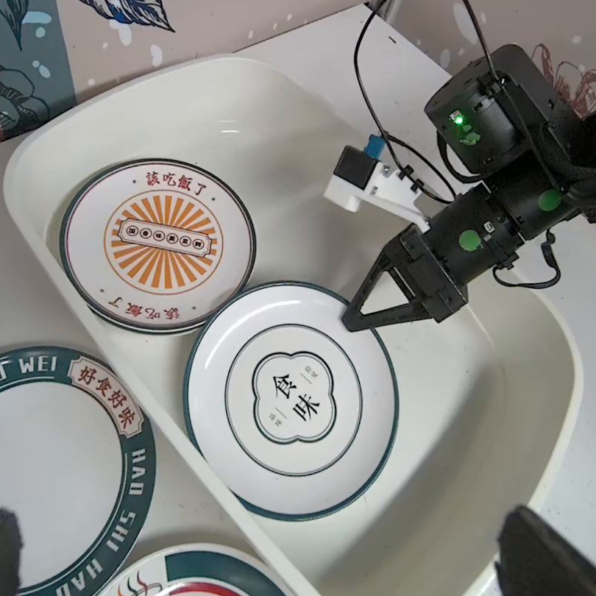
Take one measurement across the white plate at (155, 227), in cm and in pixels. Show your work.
Physical size ≈ 17.2 cm
Opposite edges: (96, 176), (215, 309)
Apparent size = sqrt((215 - 96)^2 + (309 - 176)^2) = 178 px
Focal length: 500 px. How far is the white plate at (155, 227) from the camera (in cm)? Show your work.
Distance from the camera = focal length * physical size / apparent size = 500 * 17.2 / 178 = 48.3 cm
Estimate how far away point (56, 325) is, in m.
0.43
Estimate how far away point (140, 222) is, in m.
0.48
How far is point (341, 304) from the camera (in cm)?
47.4
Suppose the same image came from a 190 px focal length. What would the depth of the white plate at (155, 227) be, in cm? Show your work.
Distance from the camera = focal length * physical size / apparent size = 190 * 17.2 / 178 = 18.4 cm
